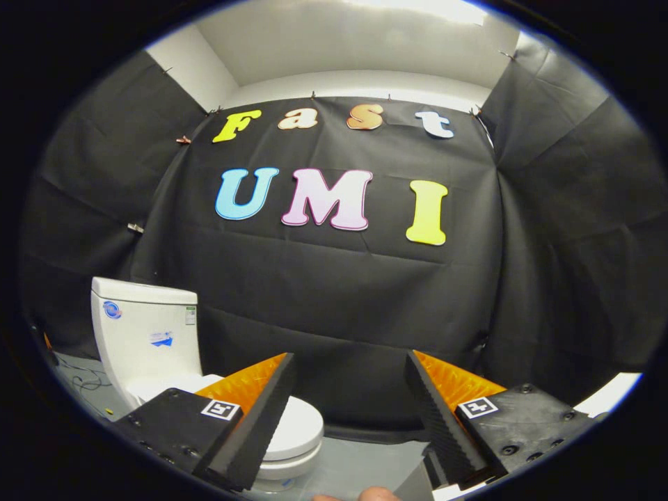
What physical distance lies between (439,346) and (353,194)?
31.05 inches

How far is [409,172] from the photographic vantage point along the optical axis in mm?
969

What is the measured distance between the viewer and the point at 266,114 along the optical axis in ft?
4.34

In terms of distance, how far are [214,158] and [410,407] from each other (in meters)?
1.85

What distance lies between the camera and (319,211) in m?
0.95

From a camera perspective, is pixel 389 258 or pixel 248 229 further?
pixel 248 229

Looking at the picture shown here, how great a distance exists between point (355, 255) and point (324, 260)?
0.12 m

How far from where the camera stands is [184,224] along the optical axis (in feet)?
3.61

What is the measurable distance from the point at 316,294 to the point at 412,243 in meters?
0.43

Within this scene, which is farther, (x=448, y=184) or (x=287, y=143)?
(x=287, y=143)

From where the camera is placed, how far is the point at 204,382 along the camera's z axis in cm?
46.7

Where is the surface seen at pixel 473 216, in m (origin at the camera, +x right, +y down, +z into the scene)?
(0.603, -0.177, 0.853)

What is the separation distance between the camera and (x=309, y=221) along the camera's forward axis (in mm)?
947

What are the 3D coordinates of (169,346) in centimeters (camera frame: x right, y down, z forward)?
(-48.3, 30.2, 47.0)

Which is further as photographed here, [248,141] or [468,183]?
[248,141]

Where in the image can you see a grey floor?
[364, 463]

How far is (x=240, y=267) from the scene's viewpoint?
93.6 cm

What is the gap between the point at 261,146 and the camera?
1.20 meters
